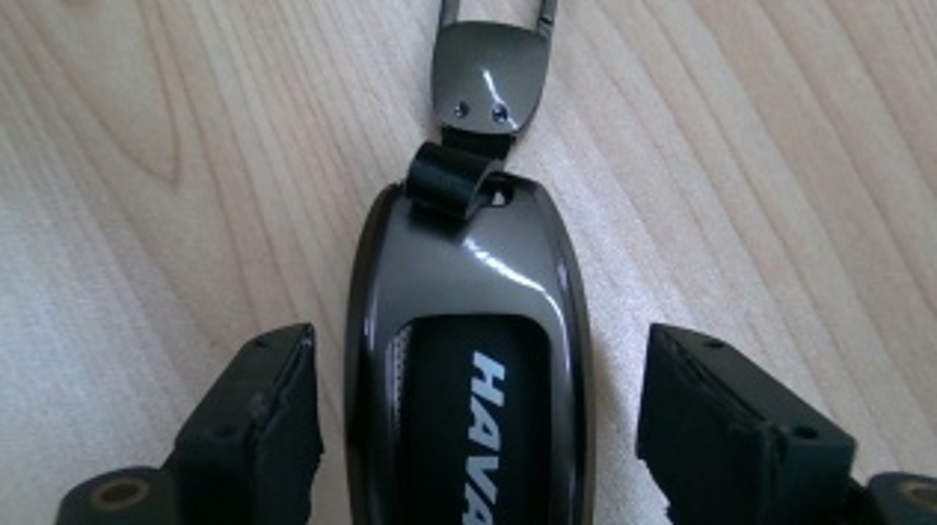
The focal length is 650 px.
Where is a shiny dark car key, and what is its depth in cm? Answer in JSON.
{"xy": [467, 416], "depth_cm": 10.5}
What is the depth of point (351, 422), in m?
0.096
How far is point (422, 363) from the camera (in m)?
0.104
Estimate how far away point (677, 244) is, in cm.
12.1
